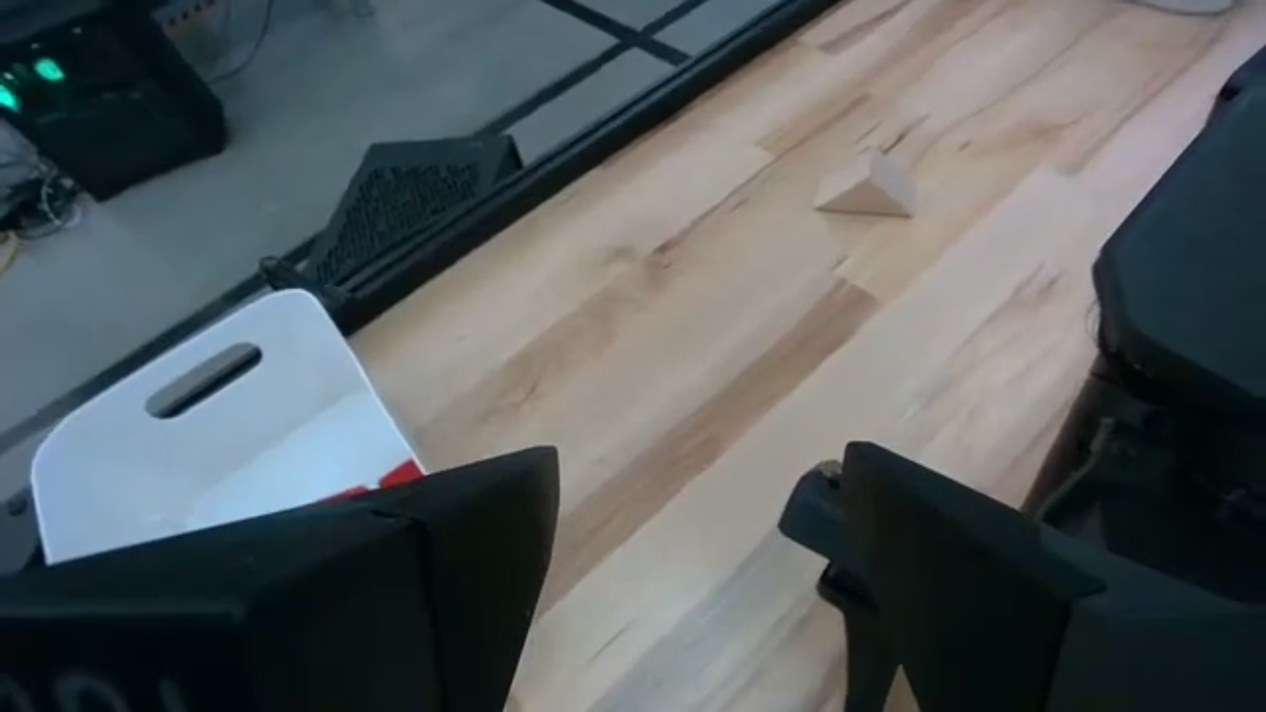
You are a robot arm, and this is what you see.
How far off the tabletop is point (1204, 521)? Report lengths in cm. approx. 11.4 centimetres
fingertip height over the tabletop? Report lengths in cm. approx. 18.8 centimetres
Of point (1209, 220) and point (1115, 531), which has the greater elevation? point (1209, 220)
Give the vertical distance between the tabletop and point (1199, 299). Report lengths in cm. approx. 18.8 centimetres
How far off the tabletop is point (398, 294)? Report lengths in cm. approx. 0.0 centimetres
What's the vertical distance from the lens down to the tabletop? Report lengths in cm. approx. 29.0 centimetres
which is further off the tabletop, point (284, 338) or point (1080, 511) point (1080, 511)
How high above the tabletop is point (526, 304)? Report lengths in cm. approx. 0.0 centimetres
